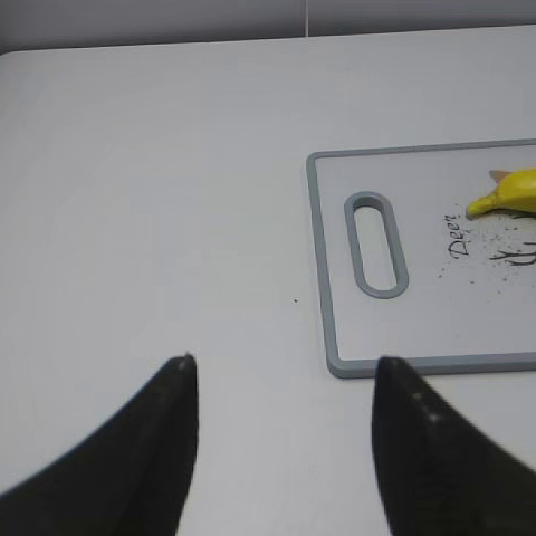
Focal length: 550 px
<question>How far apart are the fingertips and the cutting board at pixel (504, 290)? Don't use digits.</question>
<answer>thirty-three centimetres</answer>
